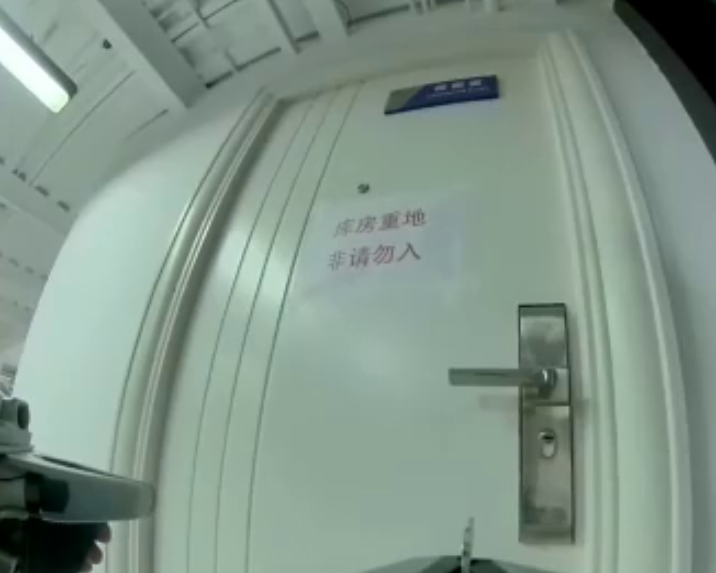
Report the depth value at the surface at x=418, y=306.
[A] 0.80 meters
[B] 0.23 meters
[C] 0.53 meters
[D] 0.35 meters
-> C
Quick one: the surface at x=714, y=429 or the surface at x=231, y=543, which is farther out from the camera?
[A] the surface at x=231, y=543
[B] the surface at x=714, y=429
-> A
Please tell me whether the surface at x=629, y=290 or the surface at x=710, y=512 is farther from the camera.
[A] the surface at x=629, y=290
[B] the surface at x=710, y=512
-> A
Range to the surface at x=569, y=104?
[A] 2.58 meters
[B] 0.61 meters
[C] 0.98 meters
[D] 1.59 meters
-> B
Guess how far the surface at x=359, y=560 is from the lens.
[A] 0.20 meters
[B] 0.37 meters
-> B
